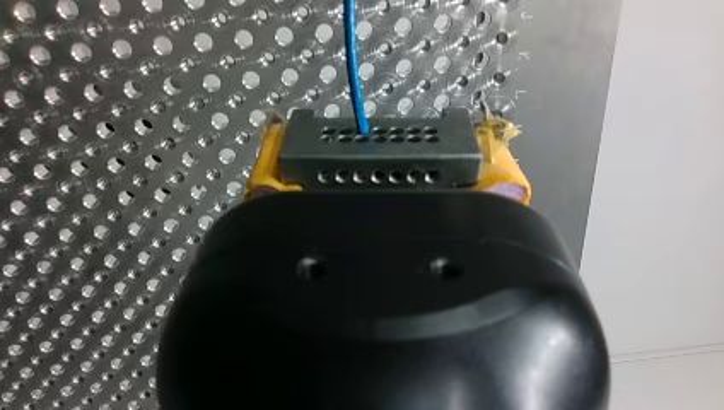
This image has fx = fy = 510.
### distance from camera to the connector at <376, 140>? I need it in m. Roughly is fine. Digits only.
0.13

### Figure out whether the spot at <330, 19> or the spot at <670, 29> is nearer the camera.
spot at <330, 19>

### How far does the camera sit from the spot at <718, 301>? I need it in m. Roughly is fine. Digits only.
1.31

